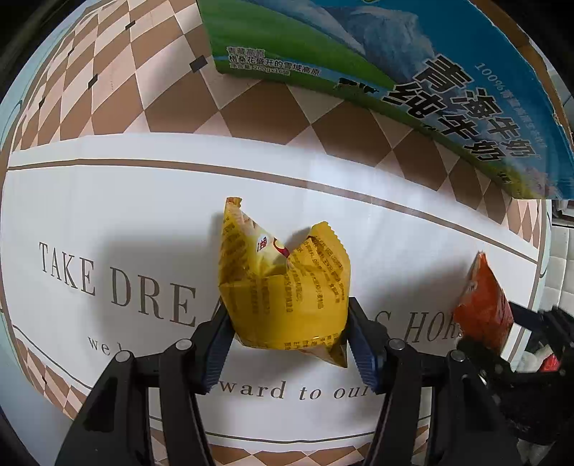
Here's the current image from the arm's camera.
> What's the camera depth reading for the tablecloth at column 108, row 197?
Around 11.4 centimeters.
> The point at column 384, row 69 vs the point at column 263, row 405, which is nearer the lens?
The point at column 384, row 69, it seems.
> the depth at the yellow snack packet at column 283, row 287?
8.6 centimeters, roughly.
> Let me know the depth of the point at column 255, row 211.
Approximately 13.0 centimeters.
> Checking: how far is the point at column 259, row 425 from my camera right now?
It's about 14.2 centimeters away.
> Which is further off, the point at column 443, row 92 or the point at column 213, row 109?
The point at column 213, row 109 is the more distant one.
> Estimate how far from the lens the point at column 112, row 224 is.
About 11.8 centimeters from the camera.
